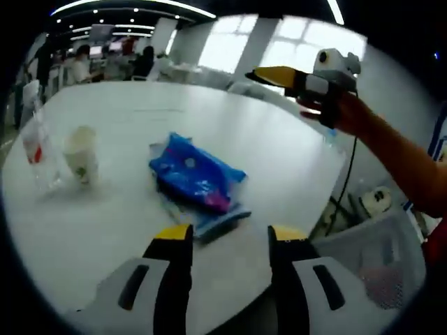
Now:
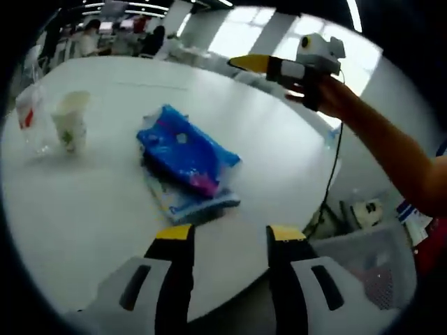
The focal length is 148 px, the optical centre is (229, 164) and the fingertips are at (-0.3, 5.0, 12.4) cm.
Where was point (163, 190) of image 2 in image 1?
[181, 211]
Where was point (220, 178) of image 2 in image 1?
[230, 194]
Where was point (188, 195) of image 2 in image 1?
[203, 214]
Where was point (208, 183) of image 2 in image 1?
[221, 201]
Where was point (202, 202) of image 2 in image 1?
[218, 217]
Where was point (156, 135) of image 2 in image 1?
[167, 163]
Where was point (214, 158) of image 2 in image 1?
[223, 177]
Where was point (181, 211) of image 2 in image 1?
[201, 228]
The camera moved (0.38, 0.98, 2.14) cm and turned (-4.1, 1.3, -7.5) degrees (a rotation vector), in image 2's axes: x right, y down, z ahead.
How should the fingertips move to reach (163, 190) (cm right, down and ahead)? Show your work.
In image 1: (181, 211)
Lens distortion: small
Without the rotation = (181, 211) rotated by (4.1, -1.3, 7.5) degrees = (173, 193)
Disparity in x = 173 - 163 = 10 px
Pixels from centre = 173 - 229 = -56 px
Depth = (focal length * move right - pixels from centre * move ahead) / disparity = (148 * 0.38 - (-56) * 2.14) / 10 = (56.24 - (-119.84)) / 10 = 176.08 / 10 = 17.6 cm
Right of the camera ~ -8.4 cm
Down from the camera ~ 3.4 cm
Offset = (right, down, depth) - fingertips = (-8.4, 3.4, 17.6) - (-0.3, 5.0, 12.4) = (-8.1, -1.6, 5.2) cm
If I closed now, would that point be between the fingertips? no
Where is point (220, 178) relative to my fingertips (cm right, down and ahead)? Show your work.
In image 1: (230, 194)
Lens distortion: small
Without the rotation = (230, 194) rotated by (4.1, -1.3, 7.5) degrees = (223, 183)
Disparity in y = 183 - 178 = 5 px, too small to triangulate
Depth by eye ~ 18.8 cm
Right of the camera = (x - centre x) * depth / focal length = (220 - 229) * 18.8 / 148 = -1.1 cm
Down from the camera = (y - centre y) * depth / focal length = (178 - 164) * 18.8 / 148 = 1.8 cm
Offset = (right, down, depth) - fingertips = (-1.1, 1.8, 18.8) - (-0.3, 5.0, 12.4) = (-0.8, -3.2, 6.4) cm
If I closed now, would that point be between the fingertips? no
